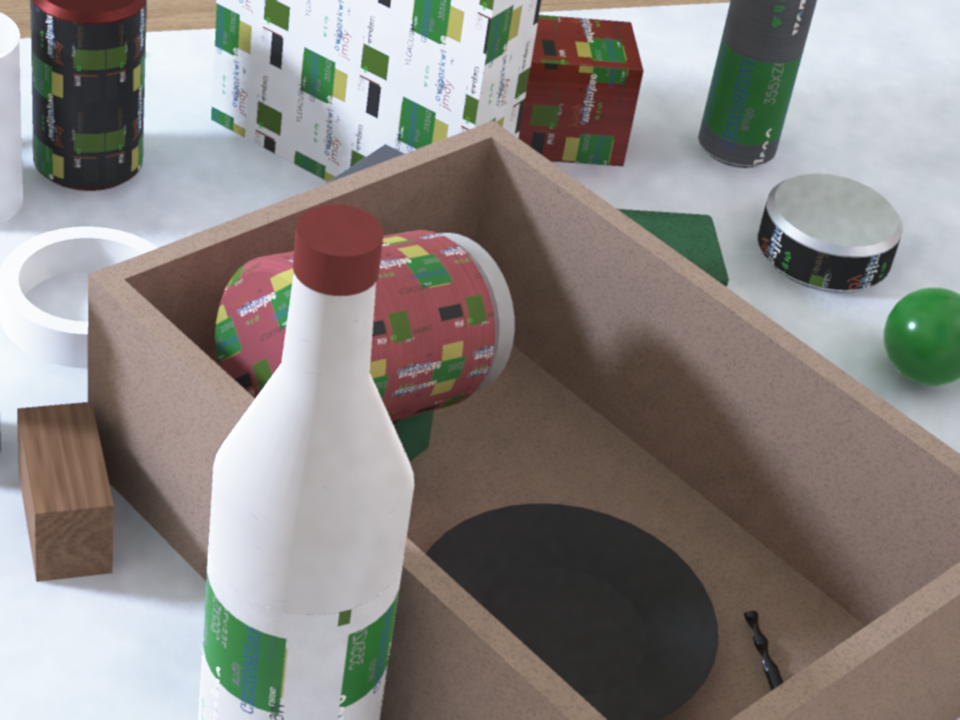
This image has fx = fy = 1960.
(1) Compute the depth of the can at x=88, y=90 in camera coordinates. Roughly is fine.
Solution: 113 centimeters
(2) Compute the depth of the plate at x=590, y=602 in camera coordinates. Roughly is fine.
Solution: 96 centimeters
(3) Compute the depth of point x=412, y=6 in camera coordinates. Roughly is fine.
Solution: 111 centimeters
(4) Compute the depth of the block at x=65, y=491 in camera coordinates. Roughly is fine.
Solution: 92 centimeters
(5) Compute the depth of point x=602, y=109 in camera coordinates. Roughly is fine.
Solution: 125 centimeters
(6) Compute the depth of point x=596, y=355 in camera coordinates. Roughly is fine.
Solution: 106 centimeters
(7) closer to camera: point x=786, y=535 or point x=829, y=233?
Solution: point x=786, y=535
